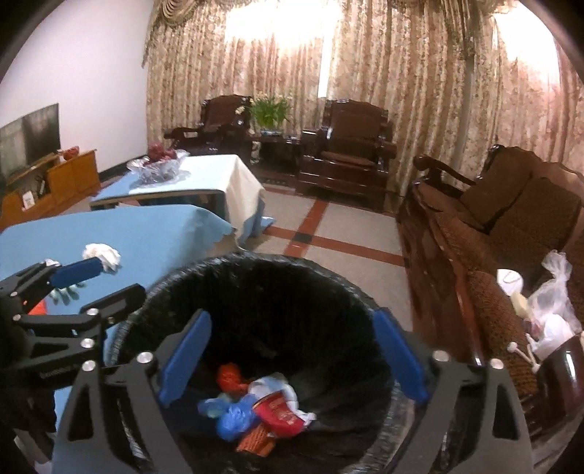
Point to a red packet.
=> (279, 414)
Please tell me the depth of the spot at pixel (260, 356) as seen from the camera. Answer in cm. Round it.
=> 38
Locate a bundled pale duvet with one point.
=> not visible
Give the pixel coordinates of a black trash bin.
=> (255, 291)
